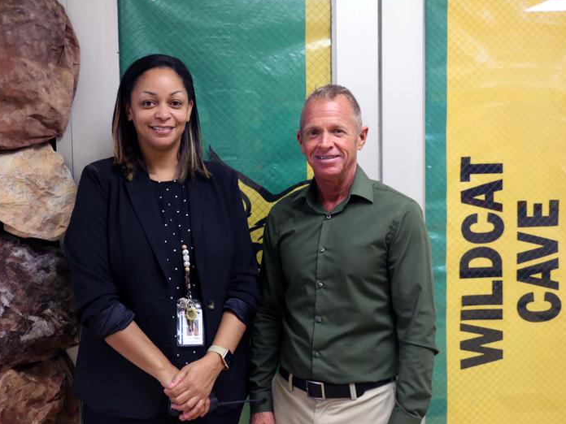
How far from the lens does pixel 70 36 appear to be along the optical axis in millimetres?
1924

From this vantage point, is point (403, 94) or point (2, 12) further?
point (403, 94)

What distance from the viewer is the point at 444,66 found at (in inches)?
81.3

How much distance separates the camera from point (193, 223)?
5.21ft

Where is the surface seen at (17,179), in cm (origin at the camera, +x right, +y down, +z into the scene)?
(-81, -10, 177)

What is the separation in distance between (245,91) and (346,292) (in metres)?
0.85

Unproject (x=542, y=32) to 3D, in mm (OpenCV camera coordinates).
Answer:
(905, -626, 2058)

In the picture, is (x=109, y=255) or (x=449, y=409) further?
(x=449, y=409)

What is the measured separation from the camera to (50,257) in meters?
1.85

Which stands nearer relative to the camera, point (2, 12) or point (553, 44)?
point (2, 12)

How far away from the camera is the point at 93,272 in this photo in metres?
1.49

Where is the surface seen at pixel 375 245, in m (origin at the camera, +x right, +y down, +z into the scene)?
(0.24, 0.09, 1.55)

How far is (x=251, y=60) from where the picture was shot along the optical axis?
2.04m

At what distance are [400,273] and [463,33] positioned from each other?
1.00 m

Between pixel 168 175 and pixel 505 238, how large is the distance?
120cm

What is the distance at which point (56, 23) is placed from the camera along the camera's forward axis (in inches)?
71.7

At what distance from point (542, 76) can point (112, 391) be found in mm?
1737

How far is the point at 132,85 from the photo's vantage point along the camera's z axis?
5.26ft

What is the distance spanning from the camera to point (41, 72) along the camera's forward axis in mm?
1784

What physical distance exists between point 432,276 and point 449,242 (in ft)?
1.85

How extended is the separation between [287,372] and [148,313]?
1.42 feet
